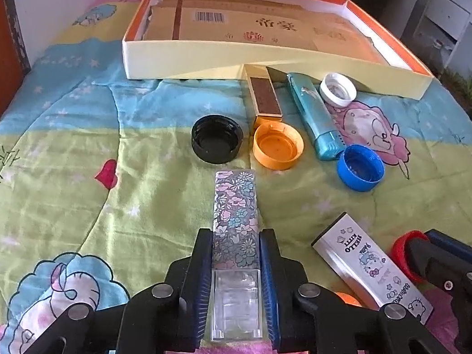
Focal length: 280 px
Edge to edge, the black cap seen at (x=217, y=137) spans 3.0 cm.
